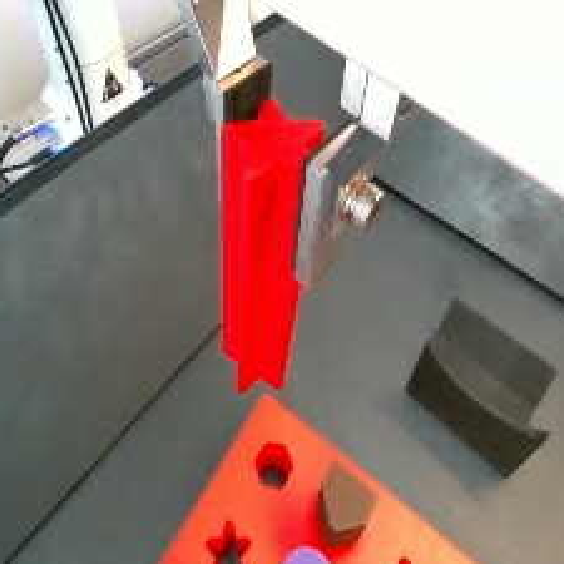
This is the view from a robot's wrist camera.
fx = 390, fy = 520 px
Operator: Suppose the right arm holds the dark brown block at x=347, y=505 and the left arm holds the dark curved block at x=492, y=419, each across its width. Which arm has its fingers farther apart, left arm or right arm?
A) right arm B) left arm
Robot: B
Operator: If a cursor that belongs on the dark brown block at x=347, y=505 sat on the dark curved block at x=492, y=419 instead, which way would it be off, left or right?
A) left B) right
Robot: B
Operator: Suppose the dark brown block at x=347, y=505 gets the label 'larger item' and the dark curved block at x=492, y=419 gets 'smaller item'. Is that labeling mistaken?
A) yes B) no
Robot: A
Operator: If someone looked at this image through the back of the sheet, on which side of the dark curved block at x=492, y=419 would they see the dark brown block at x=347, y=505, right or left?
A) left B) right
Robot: B
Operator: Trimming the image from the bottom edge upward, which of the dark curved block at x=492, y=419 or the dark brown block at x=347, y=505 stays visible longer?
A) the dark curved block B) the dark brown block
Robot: A
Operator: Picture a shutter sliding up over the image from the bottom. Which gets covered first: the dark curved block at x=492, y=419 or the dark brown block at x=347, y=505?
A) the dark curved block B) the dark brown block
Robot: B
